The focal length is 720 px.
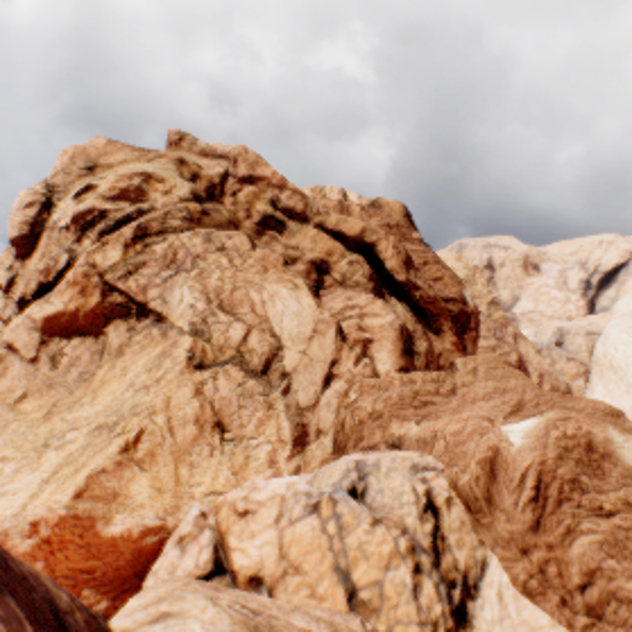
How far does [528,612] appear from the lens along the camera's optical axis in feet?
90.4

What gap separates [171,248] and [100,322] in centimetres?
545

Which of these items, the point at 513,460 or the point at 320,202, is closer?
the point at 513,460

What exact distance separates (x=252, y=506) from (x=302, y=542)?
9.87 feet

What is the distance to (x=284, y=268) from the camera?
4221 centimetres

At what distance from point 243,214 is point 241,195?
130cm

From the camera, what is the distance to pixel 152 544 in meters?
33.1

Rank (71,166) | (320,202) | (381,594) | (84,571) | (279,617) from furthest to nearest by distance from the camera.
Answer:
(320,202) → (71,166) → (84,571) → (381,594) → (279,617)

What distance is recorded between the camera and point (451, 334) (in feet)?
164

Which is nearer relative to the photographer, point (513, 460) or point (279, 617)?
point (279, 617)

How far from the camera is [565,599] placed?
27.1m

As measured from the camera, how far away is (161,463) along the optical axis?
34.3m

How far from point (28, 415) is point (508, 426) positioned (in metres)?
23.3

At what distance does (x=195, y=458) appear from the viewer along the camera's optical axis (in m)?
34.7

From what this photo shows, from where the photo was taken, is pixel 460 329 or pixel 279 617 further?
pixel 460 329

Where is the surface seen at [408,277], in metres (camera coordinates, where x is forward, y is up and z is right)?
(48.40, 2.62, 6.36)

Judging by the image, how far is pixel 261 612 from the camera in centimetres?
992

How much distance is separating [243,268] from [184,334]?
5416mm

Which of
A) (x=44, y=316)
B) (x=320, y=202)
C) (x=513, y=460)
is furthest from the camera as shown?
(x=320, y=202)

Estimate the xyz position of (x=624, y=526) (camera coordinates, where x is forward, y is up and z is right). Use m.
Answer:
(27.39, -8.00, 11.79)

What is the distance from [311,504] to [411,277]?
22.8 meters

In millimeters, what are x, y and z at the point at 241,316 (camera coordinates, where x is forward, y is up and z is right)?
(39460, 41, -3925)

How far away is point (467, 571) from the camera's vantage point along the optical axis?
2829cm
